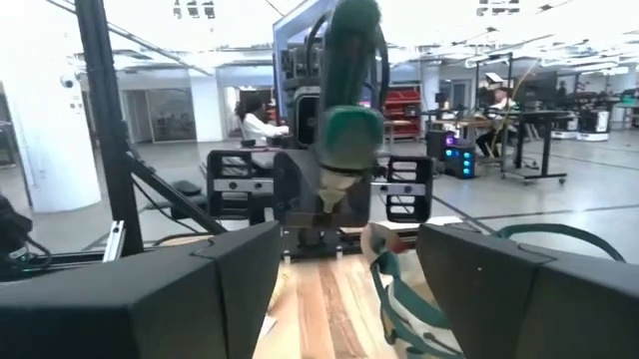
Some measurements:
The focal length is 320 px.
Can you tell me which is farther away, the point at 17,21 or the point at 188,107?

point at 188,107

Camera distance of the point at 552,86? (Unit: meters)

4.08

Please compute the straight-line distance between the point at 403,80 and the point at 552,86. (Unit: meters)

2.03

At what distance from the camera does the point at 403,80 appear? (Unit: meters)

5.25

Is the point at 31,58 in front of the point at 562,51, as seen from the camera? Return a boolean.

true

